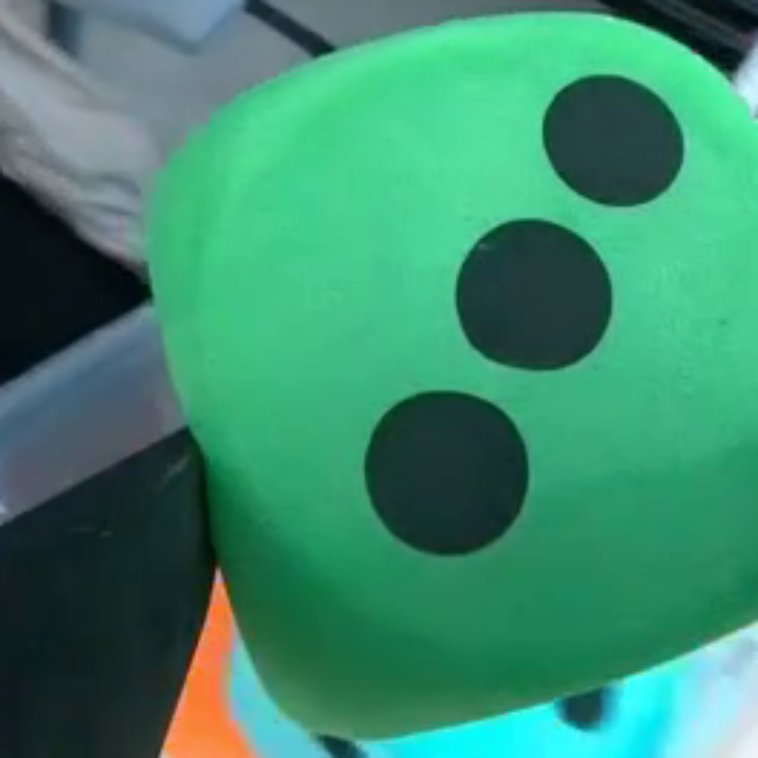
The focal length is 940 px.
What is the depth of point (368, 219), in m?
0.102
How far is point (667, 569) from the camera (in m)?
0.100
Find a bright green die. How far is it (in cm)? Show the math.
Location: (523, 334)
Opposite edges: (444, 27), (607, 682)
Apparent span = √((607 - 444)² + (682 - 27)²) = 675 px
Physical span ≈ 7.5 cm
Depth = focal length × physical span / apparent span = 940 × 7.5 / 675 = 10.4 cm
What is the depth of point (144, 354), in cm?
25.8
